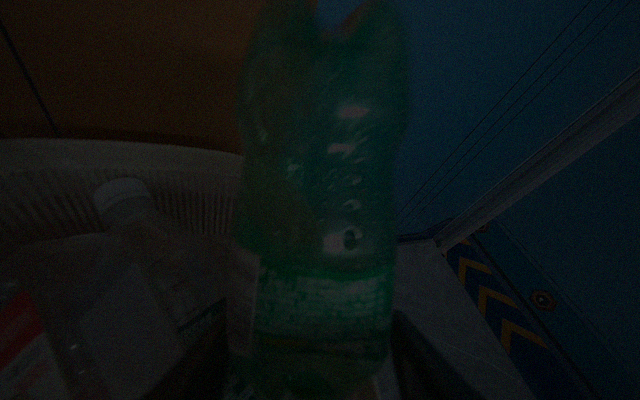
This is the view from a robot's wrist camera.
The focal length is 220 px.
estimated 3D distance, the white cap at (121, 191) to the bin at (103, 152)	28mm.
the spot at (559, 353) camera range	488mm.
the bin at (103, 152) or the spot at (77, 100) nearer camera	The bin at (103, 152).
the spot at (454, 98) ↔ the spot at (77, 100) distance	413mm.
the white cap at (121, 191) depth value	168mm.
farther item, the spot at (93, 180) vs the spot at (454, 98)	The spot at (454, 98).
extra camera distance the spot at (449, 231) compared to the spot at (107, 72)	498mm.
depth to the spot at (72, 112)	189mm.
